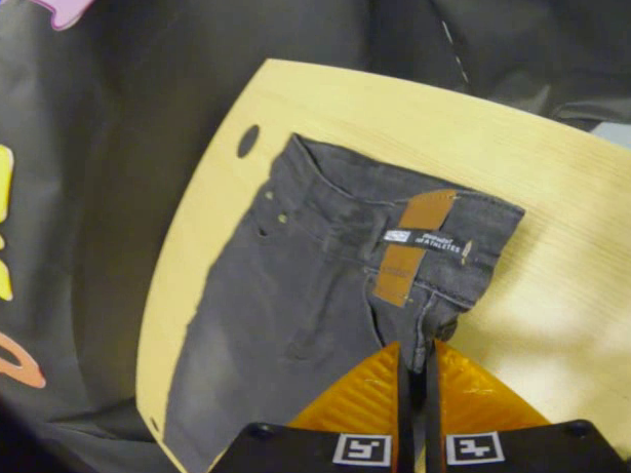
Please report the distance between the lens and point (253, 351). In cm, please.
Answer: 31.2cm
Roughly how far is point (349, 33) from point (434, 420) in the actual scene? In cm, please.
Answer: 65.1cm
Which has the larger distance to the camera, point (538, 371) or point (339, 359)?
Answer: point (339, 359)
